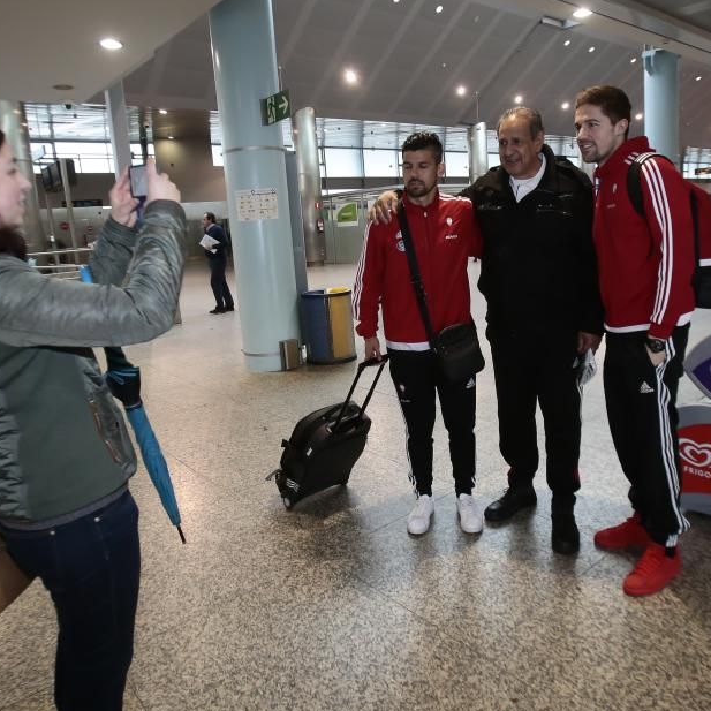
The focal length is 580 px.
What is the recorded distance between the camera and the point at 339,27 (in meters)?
16.3

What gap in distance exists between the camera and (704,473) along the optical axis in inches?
106

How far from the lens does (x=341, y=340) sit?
20.4 ft

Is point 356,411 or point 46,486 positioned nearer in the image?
point 46,486

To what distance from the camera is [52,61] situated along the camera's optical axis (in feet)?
18.7

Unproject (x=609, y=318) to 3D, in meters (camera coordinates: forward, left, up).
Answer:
(2.31, -1.01, 0.15)

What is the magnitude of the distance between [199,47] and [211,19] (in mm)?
11239

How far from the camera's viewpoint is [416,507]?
2.90m

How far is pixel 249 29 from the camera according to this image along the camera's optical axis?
18.1 ft

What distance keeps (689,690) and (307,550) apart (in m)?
1.56

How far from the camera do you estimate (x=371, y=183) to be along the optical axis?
101 feet

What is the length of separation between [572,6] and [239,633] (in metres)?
4.07

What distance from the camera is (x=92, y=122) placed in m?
21.7

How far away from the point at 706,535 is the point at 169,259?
2.66m

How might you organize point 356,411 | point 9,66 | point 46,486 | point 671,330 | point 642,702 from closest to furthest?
point 46,486, point 642,702, point 671,330, point 356,411, point 9,66

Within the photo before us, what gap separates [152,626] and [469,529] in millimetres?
1441

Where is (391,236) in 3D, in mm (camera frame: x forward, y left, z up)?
(2651, -164, 546)

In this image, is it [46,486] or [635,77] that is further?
[635,77]

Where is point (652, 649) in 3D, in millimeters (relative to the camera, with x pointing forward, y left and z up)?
(1972, -999, -987)

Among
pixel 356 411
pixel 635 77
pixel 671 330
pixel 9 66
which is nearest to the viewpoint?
pixel 671 330

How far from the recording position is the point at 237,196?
5.84m

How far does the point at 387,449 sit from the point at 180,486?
133 centimetres

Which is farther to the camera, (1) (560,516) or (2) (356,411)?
(2) (356,411)
